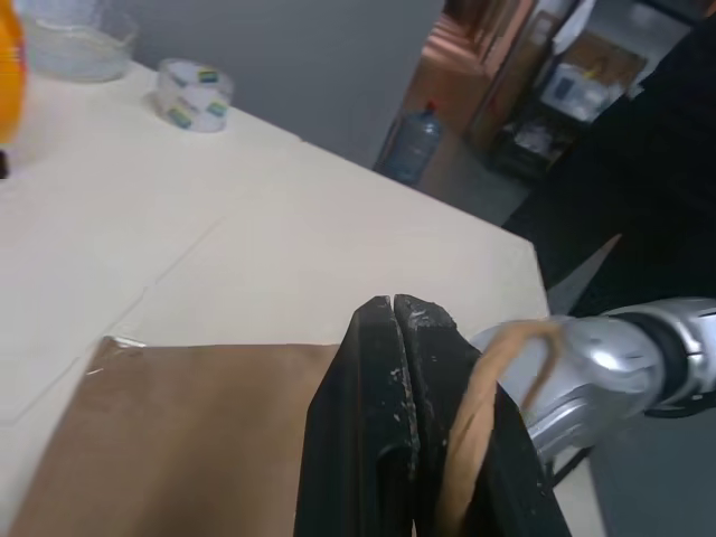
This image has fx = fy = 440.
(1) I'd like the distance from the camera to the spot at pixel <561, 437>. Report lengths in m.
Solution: 0.201 m.
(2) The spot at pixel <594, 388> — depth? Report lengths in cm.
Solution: 20.2 cm.
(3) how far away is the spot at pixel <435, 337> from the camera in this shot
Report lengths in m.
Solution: 0.073 m.
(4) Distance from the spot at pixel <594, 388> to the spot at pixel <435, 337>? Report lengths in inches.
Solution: 6.6 in.
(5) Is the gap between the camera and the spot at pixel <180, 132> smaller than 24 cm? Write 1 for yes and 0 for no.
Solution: 0
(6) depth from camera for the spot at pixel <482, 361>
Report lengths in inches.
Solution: 2.7 in.
